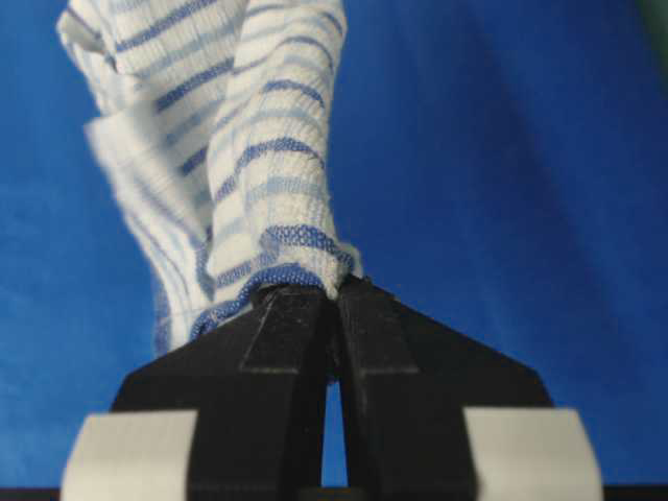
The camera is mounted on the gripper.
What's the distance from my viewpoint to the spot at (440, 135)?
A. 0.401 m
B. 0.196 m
A
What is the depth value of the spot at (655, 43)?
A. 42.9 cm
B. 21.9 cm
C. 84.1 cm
A
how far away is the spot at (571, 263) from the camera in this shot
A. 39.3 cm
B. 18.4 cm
A
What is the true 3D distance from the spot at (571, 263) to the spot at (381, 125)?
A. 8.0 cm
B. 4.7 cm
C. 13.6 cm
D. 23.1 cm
C
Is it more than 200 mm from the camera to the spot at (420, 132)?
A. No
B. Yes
B
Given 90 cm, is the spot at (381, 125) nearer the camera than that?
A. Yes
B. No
A
